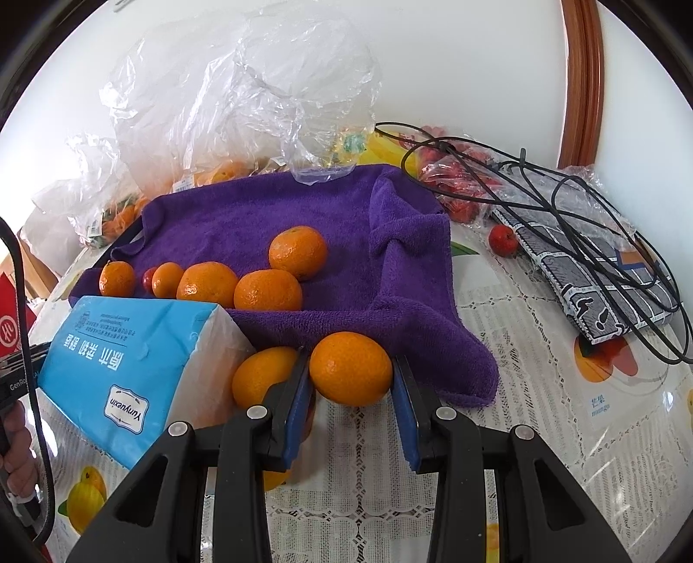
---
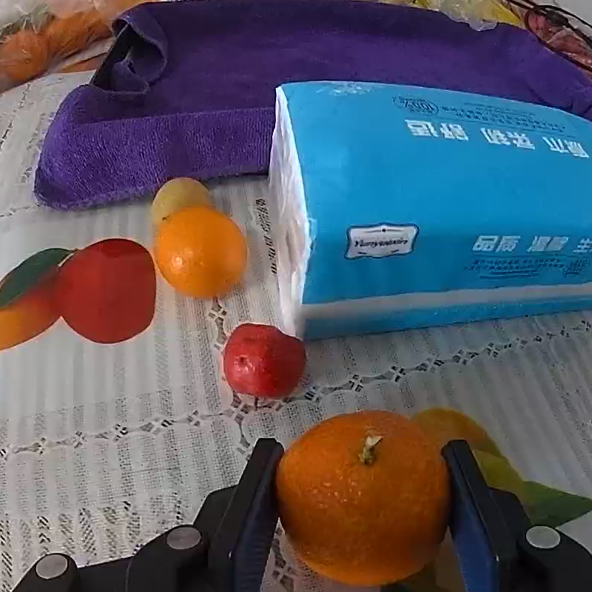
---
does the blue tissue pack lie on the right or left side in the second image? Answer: right
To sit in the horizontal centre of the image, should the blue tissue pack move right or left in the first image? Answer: right
